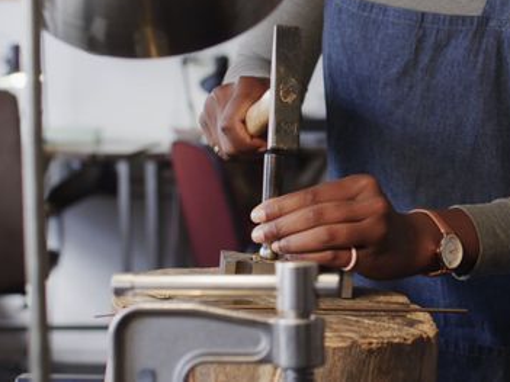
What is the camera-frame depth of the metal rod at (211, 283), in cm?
144.8
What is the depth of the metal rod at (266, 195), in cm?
194.5
